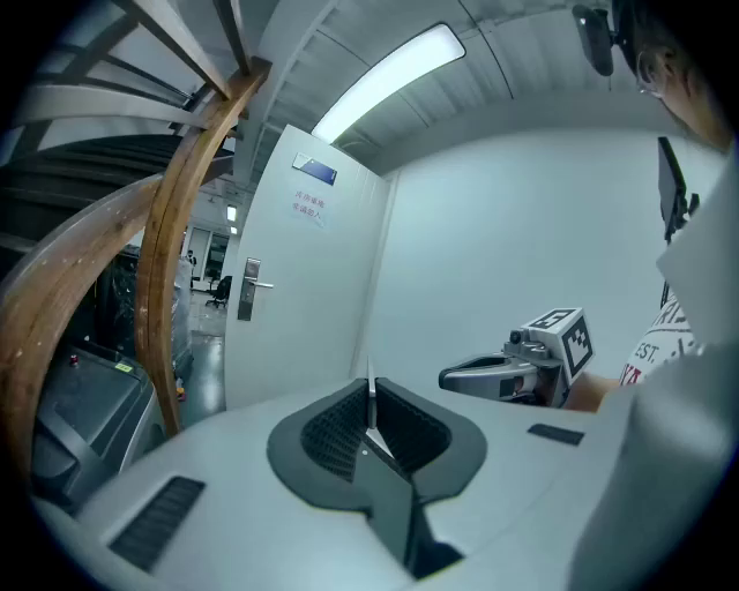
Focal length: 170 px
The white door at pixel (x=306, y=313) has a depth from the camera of 107 cm.
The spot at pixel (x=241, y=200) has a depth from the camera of 269 cm.
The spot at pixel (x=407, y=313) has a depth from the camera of 107 cm.
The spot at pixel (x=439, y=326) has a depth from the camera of 91 cm.
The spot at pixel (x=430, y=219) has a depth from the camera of 103 cm.
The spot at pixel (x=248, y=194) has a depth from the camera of 251 cm.
